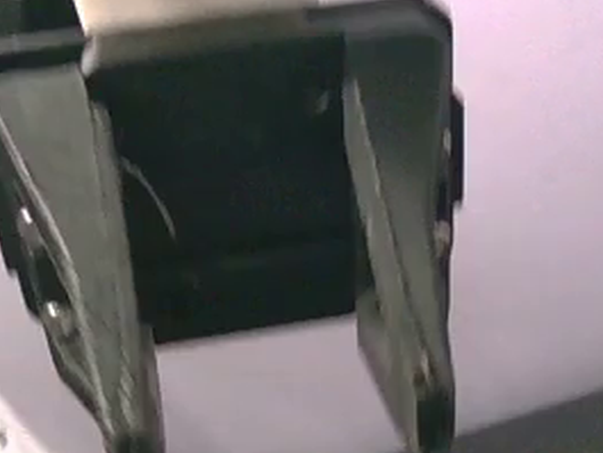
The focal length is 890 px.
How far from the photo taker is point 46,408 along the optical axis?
75.1cm

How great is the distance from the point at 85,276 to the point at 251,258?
0.209 ft

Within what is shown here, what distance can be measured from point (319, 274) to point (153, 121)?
5.0 centimetres

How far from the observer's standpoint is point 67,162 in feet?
0.490

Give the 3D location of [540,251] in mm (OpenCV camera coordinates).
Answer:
(209, 22, 782)

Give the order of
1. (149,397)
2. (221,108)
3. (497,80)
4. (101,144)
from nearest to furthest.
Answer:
1. (149,397)
2. (101,144)
3. (221,108)
4. (497,80)

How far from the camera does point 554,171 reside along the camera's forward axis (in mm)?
764

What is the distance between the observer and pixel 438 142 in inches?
5.97

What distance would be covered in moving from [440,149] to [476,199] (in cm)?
62.1

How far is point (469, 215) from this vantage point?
0.764m

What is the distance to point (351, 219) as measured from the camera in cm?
19.2

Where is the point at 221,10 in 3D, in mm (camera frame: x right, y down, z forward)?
(-17, -45, 186)

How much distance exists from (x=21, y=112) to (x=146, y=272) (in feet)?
0.156

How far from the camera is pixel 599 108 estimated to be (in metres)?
0.755

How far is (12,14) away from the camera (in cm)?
26.4

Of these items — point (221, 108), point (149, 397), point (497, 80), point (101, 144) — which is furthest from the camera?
point (497, 80)

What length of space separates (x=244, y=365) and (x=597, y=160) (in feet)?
1.151

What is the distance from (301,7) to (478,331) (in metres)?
0.643

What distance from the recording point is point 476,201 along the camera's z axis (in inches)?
29.97

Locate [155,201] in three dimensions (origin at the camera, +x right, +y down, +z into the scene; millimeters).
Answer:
(-30, -5, 184)

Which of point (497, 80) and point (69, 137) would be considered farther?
point (497, 80)

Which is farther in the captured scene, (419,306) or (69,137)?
(69,137)

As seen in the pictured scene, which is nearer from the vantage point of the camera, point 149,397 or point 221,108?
point 149,397
